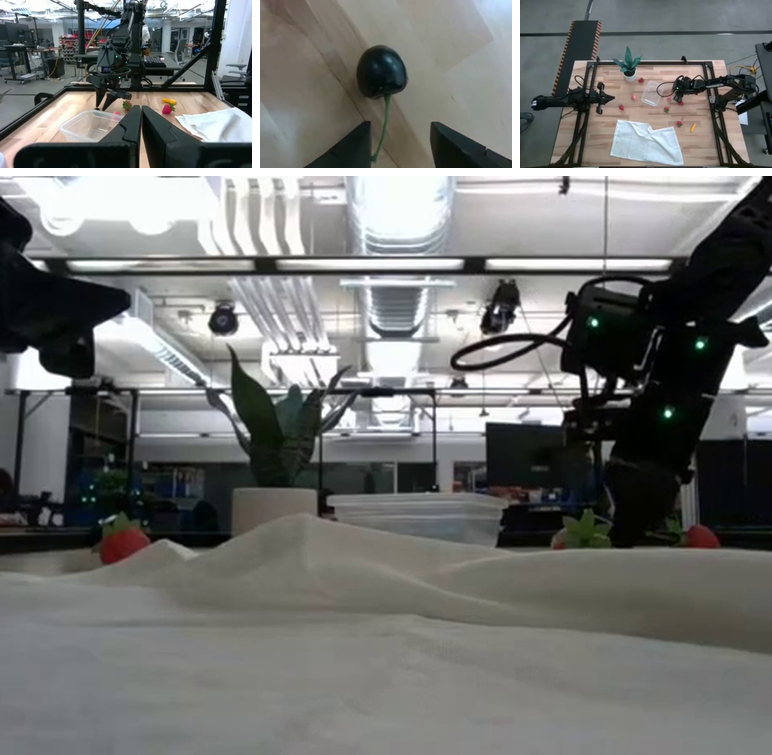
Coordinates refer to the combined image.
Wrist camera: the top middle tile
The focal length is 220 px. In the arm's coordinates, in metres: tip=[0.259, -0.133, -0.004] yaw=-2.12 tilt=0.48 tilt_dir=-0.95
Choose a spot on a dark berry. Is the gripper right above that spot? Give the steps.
Dark berry: pixel (382, 71)
Going straight down, the gripper lands at: (401, 129)
Offset right in the picture ≈ -0.015 m
Offset up in the picture ≈ 0.028 m
Picture right, in the arm's axes = (cos(yaw), sin(yaw)) = (cos(-2.12), sin(-2.12)) = (-0.522, -0.853)
Picture up, in the arm's axes = (-sin(yaw), cos(yaw)) = (0.853, -0.522)
Move = offset right * picture right + offset up * picture up = -0.015 * (-0.522, -0.853) + 0.028 * (0.853, -0.522) = (0.032, -0.002) m
Target = tip + move = (0.259, -0.133) + (0.032, -0.002) = (0.291, -0.135) m
Length of the move = sqrt(0.032^2 + (-0.002)^2) = 0.032 m
Lined up (within 0.02 m)? 0.032 >= 0.02, so no
